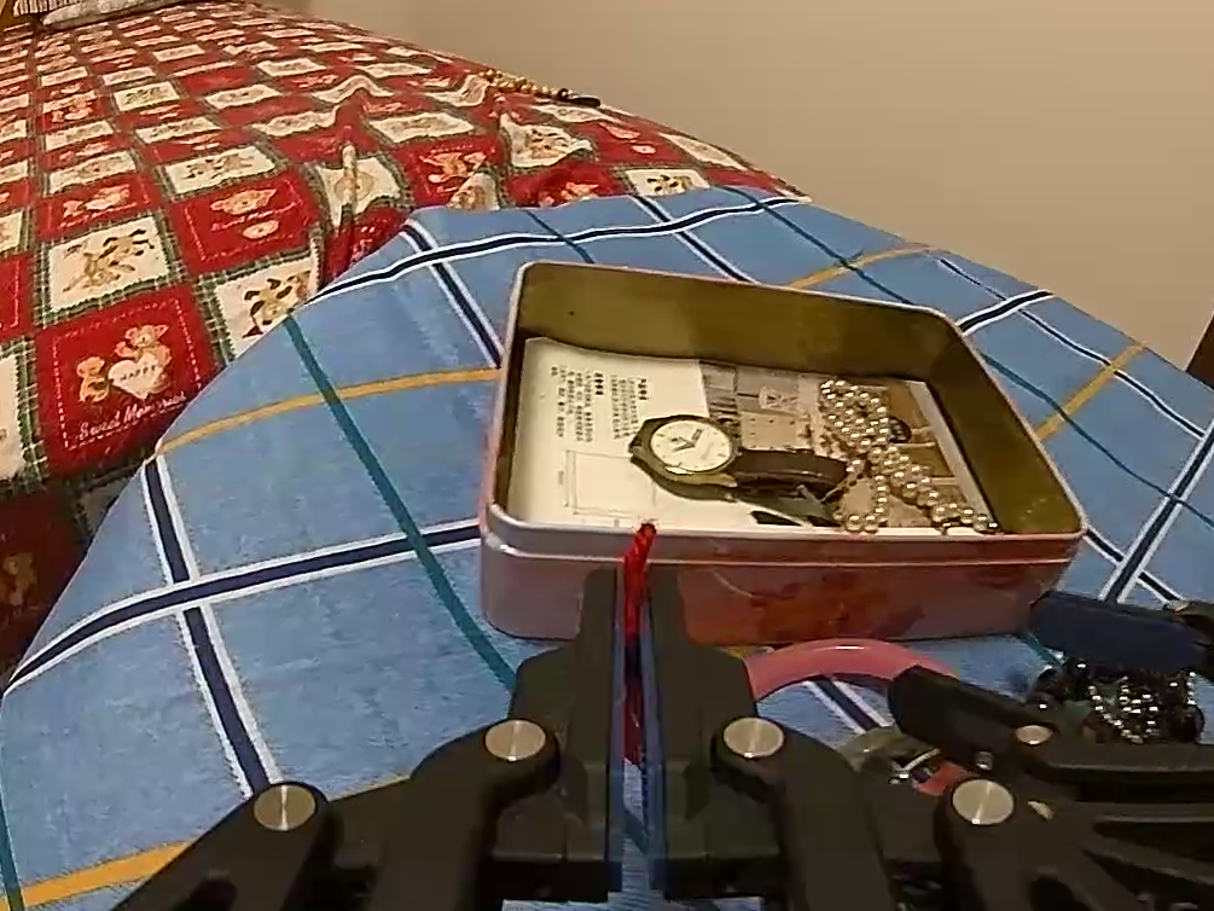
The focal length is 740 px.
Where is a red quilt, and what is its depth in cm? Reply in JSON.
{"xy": [99, 256], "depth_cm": 34.9}
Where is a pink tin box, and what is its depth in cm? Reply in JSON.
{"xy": [770, 582], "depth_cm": 20.4}
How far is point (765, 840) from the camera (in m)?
0.067
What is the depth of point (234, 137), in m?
0.535
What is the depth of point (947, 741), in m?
0.142
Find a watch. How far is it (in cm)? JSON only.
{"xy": [689, 452], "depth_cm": 27.3}
